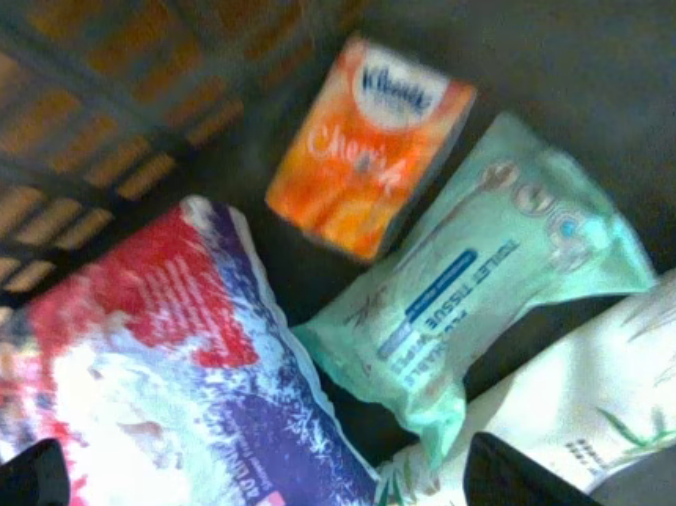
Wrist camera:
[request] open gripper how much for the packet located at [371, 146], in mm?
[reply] approx. 51 mm
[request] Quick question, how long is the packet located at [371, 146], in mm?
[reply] approx. 75 mm
